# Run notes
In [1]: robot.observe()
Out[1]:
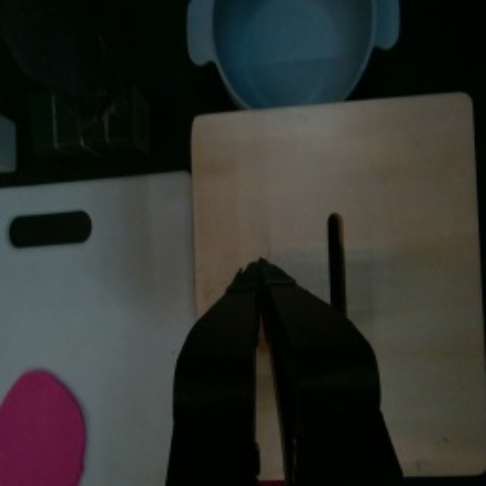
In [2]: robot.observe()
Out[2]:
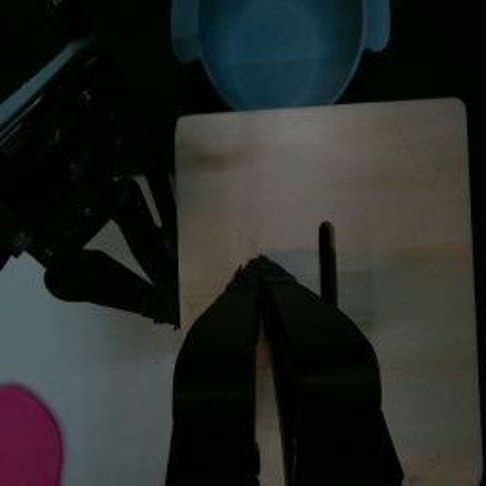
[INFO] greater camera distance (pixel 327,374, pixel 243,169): Pixel 243,169
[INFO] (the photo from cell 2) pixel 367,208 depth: 140 mm
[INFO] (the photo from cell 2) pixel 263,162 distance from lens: 141 mm
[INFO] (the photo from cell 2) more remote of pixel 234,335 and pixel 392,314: Pixel 392,314
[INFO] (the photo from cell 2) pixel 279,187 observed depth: 141 mm
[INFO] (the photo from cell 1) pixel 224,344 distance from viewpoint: 80 mm
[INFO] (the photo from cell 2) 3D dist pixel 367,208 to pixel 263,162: 52 mm
